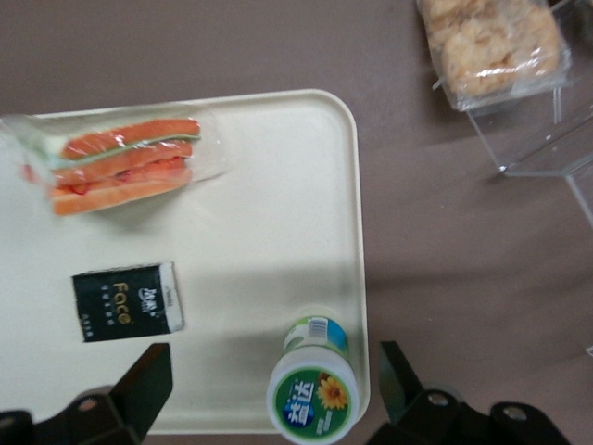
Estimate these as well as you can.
I want to know how far the green gum at pixel column 312, row 392 is from the camera. [centimeters] Roughly is fine.
Answer: I'd estimate 21 centimetres.
Is the tray at pixel column 278, row 233 more than 40 centimetres from where the picture was taken? (Y/N)
Answer: N.
Camera-to-spot at column 23, row 373 range? [centimeters] Roughly is fine.
Answer: Close to 31 centimetres.
